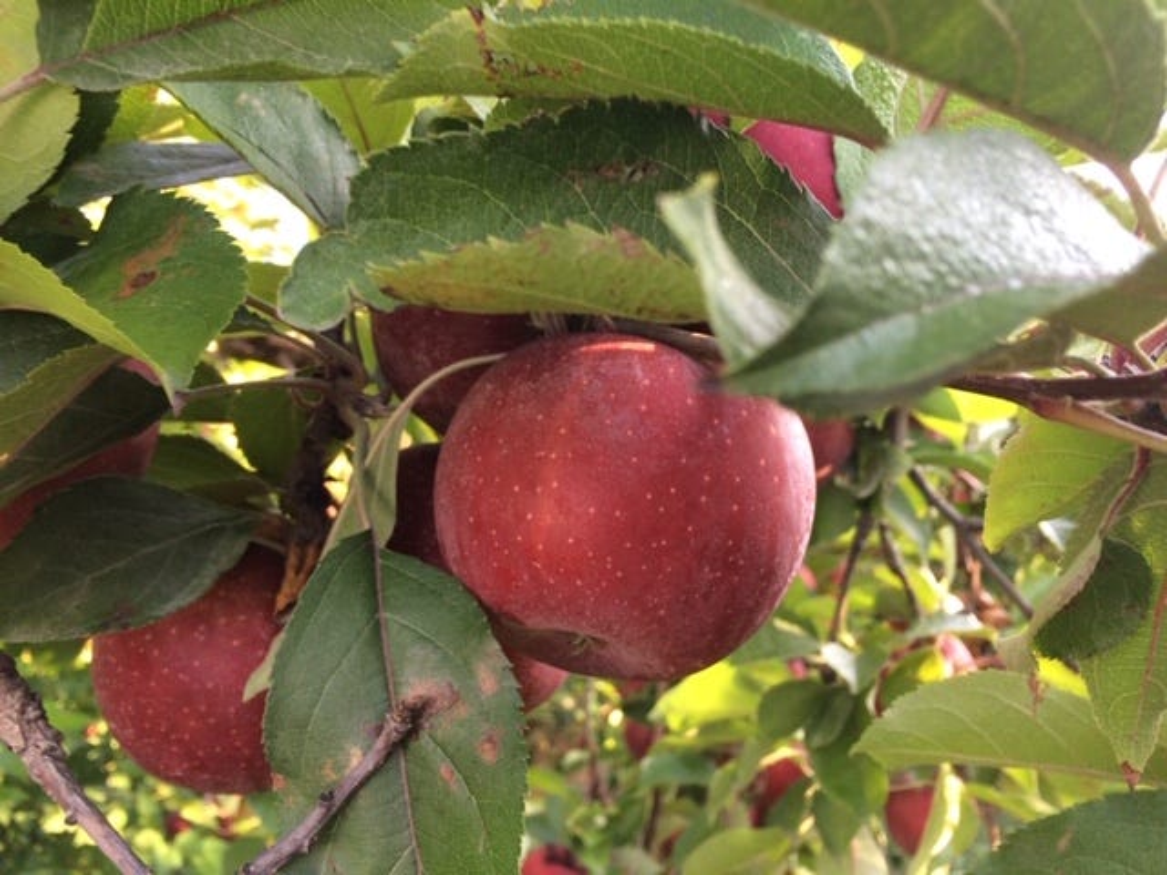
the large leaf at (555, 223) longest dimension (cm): 9.7
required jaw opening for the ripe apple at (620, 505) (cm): 7.6
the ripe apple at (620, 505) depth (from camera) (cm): 38.6
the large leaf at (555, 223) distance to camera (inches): 14.3
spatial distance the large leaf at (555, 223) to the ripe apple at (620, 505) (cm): 6.0
